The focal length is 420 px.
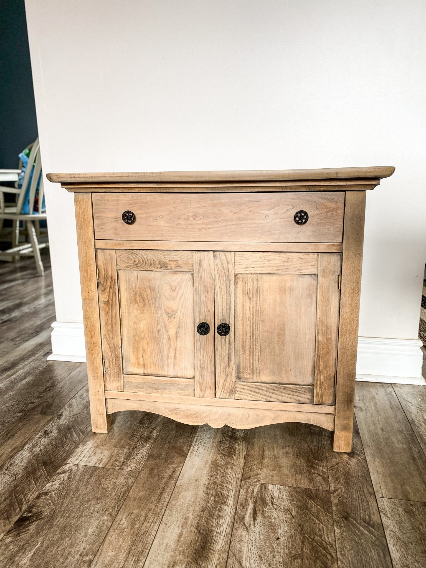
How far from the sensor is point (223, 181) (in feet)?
3.39

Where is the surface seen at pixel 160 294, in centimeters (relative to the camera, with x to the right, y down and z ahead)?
(-14, 3, 115)

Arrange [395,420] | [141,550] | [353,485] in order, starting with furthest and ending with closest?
[395,420], [353,485], [141,550]

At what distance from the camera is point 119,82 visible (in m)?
1.59

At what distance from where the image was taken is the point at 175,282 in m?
1.13

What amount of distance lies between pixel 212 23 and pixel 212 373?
47.0 inches

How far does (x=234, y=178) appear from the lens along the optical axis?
3.29 feet

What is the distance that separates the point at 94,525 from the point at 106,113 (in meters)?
1.37

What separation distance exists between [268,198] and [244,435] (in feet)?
2.26

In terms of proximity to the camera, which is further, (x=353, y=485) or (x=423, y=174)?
(x=423, y=174)

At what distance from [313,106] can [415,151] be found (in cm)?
38

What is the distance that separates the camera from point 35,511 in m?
0.94

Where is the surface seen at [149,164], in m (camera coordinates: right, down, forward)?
(-0.24, -0.46, 1.62)

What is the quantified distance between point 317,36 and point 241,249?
87cm

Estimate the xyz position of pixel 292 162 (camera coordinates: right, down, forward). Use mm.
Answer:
(285, -435, 1524)

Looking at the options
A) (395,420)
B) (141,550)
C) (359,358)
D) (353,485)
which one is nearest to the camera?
(141,550)

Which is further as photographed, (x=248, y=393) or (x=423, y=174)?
(x=423, y=174)

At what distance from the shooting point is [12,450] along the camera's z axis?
1173 mm

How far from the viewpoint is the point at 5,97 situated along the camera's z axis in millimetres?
5062

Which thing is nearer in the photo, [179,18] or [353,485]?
[353,485]

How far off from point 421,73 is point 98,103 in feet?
3.75

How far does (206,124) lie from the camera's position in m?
1.55

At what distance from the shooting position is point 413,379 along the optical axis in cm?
157
